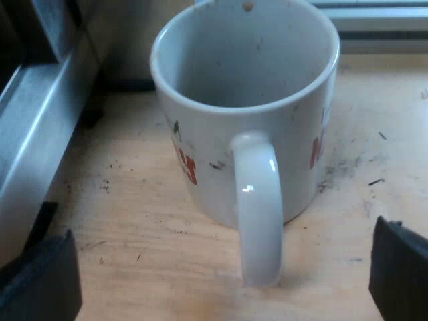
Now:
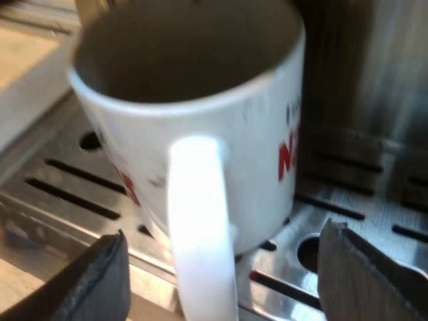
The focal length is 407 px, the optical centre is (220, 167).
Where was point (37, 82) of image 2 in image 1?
out of view
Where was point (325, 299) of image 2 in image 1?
on the gripper
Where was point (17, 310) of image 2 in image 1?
on the gripper
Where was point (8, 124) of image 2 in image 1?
out of view
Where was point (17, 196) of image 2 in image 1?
out of view
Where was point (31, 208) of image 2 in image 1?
out of view
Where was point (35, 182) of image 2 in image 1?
out of view
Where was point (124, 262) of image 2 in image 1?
on the gripper
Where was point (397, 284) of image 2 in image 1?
on the gripper
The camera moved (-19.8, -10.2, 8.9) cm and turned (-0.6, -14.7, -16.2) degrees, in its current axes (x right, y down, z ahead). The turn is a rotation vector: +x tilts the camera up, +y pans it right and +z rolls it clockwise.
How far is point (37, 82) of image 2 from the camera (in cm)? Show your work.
Same point in image 1: out of view, so can't triangulate
Estimated depth: about 31.7 cm
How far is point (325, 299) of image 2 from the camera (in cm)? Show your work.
Same point in image 1: it moves with the camera, so can't triangulate
Estimated depth: about 11.6 cm
